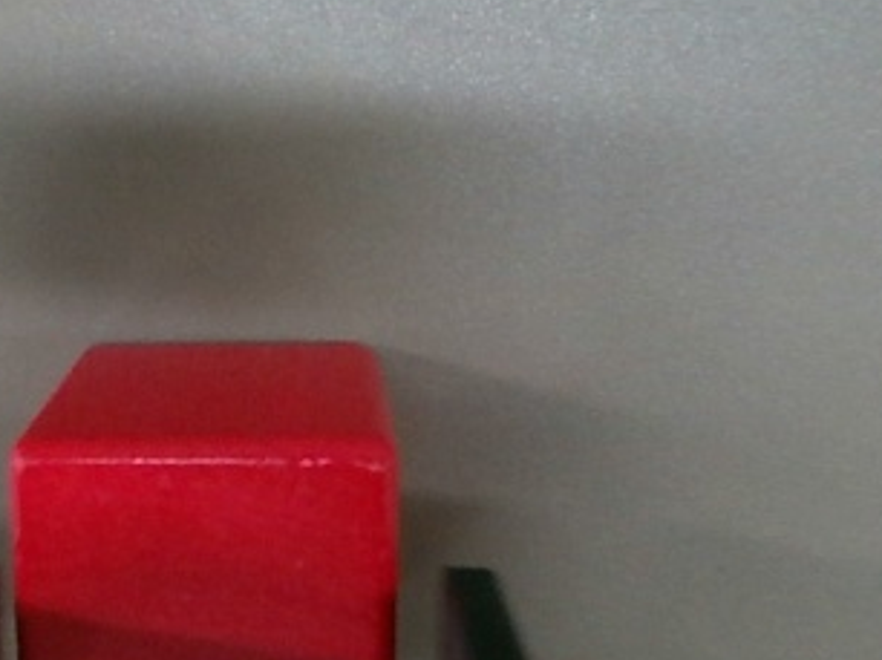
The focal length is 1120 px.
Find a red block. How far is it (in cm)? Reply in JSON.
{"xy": [200, 485], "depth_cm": 13.4}
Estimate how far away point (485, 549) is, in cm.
18.5
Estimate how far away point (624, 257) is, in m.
0.177
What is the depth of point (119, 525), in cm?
13.5
